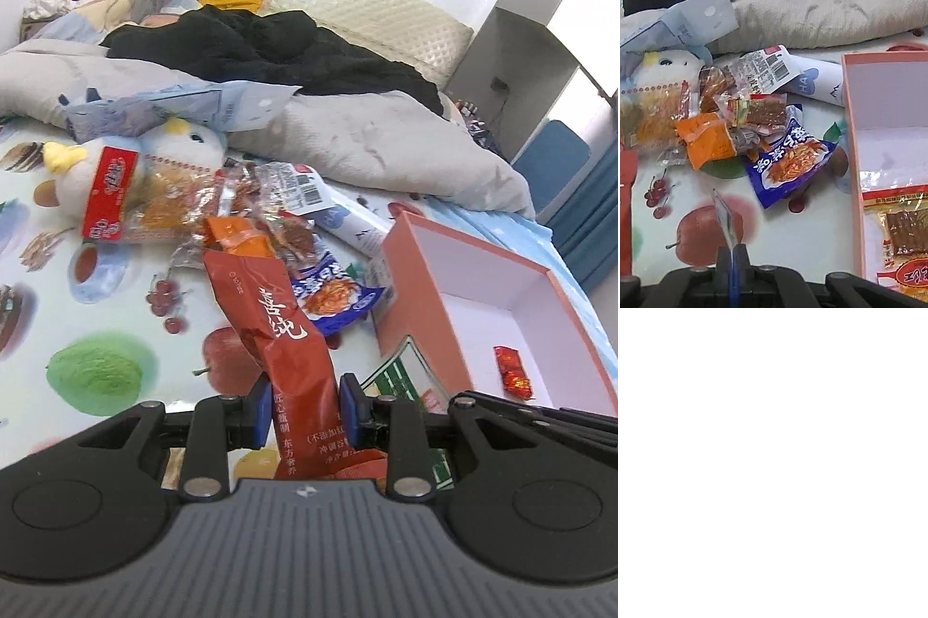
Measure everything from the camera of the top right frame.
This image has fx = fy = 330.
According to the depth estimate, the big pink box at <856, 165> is 25.5 centimeters from the camera.
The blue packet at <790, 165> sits 40.3 centimeters from the camera.
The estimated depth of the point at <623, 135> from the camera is 46.6 centimeters.
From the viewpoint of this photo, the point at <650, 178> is 45.6 centimeters away.
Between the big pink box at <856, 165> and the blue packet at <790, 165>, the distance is 15.4 centimeters.
